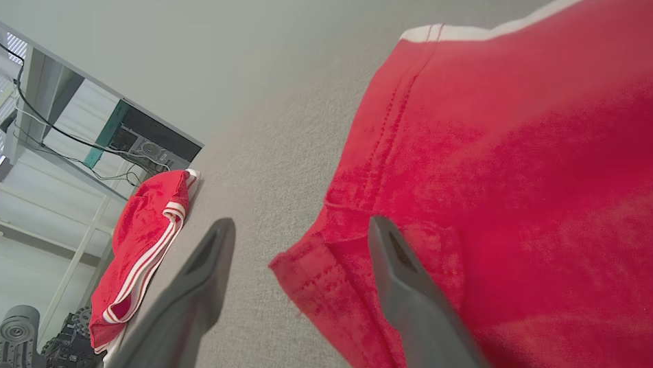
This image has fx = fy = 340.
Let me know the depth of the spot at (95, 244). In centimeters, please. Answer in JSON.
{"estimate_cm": 214.2}
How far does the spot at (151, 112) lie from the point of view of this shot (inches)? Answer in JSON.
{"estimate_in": 37.4}
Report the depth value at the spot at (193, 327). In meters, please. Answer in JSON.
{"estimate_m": 0.070}
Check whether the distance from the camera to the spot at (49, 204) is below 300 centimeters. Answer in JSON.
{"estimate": true}
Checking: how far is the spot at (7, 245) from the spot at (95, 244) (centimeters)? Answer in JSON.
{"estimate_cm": 47.3}
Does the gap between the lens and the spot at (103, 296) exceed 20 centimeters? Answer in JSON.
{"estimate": true}
